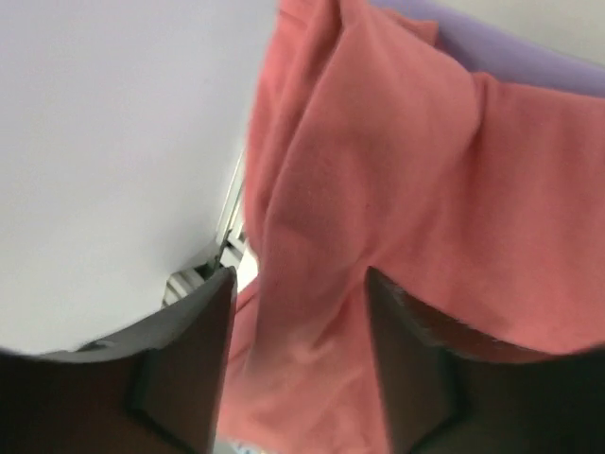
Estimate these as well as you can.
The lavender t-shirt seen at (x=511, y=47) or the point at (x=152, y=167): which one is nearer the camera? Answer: lavender t-shirt seen at (x=511, y=47)
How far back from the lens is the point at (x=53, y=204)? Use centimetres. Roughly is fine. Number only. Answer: 28
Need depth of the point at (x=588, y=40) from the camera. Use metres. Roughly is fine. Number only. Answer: 0.15
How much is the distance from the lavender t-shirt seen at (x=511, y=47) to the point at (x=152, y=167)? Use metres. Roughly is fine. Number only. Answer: 0.28
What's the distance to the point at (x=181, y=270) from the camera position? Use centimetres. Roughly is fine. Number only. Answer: 43
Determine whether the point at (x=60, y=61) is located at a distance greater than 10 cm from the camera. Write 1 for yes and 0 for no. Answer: 1
